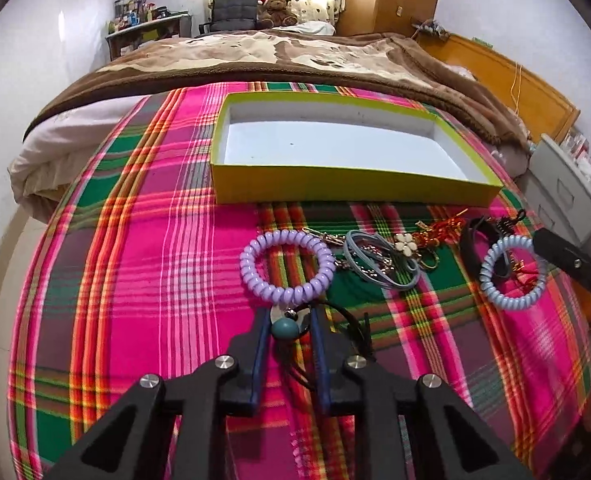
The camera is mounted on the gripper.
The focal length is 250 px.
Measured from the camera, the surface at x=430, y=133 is 29.1 cm away.
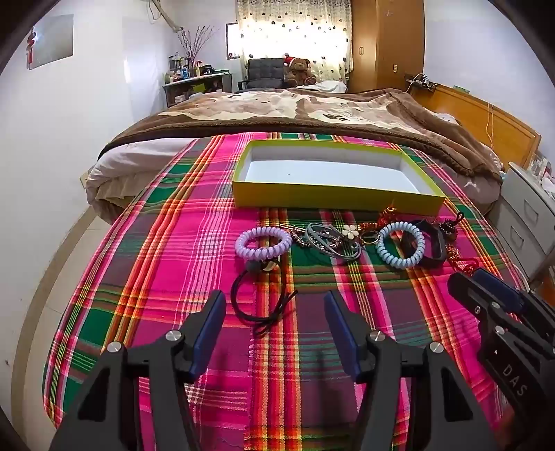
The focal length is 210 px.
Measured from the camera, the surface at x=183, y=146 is 53.4 cm away.
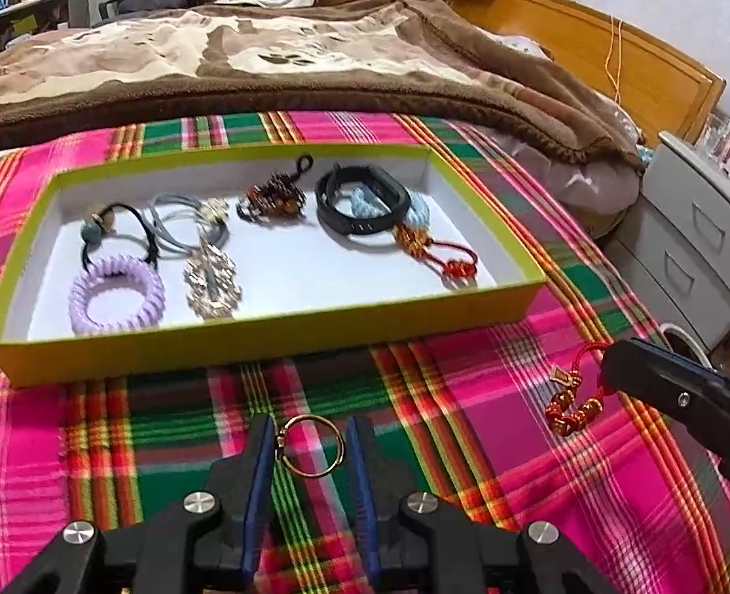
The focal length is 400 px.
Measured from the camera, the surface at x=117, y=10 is 151.5 cm away.
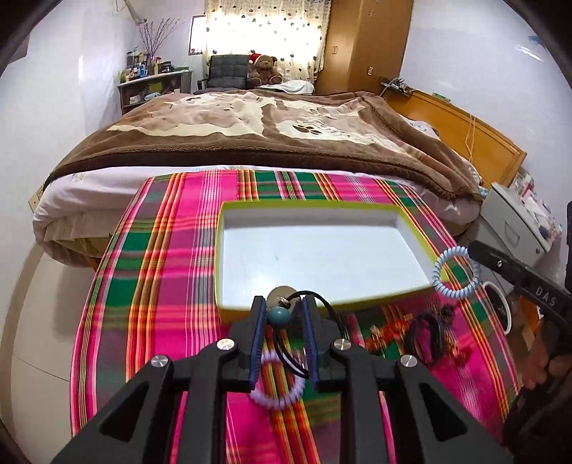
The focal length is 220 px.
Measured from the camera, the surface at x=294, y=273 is 24.4 cm away.
